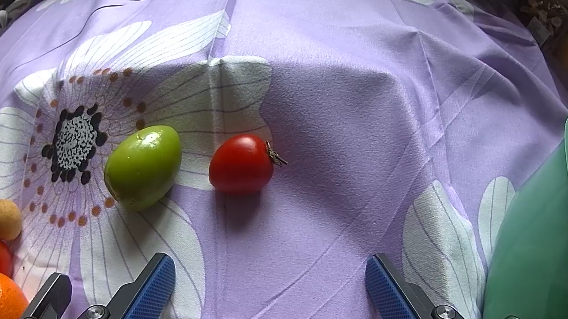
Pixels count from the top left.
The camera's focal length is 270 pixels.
Distance of the red plum tomato from the lens in inches? Return JSON. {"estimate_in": 4.6}
Planning a pinch grasp on the red plum tomato: how wide is it in inches? Return JSON. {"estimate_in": 1.3}
Find the real distance, not the image one, between the red plum tomato @ (242, 165) and the purple flowered cloth @ (340, 58). Report lengths in inches. Return JSON. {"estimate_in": 3.3}
From this vantage point, how far off is the green oval fruit in inches? Return JSON. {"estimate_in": 4.3}
depth of the purple flowered cloth
Report lengths in inches. Return JSON. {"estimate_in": 5.4}
